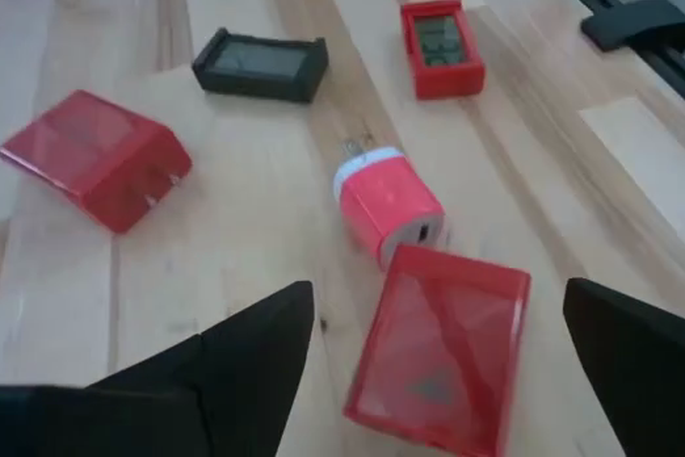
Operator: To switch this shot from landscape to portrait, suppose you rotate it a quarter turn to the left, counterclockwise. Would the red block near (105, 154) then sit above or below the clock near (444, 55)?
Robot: Below
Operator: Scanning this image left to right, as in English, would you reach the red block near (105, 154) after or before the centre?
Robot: Before
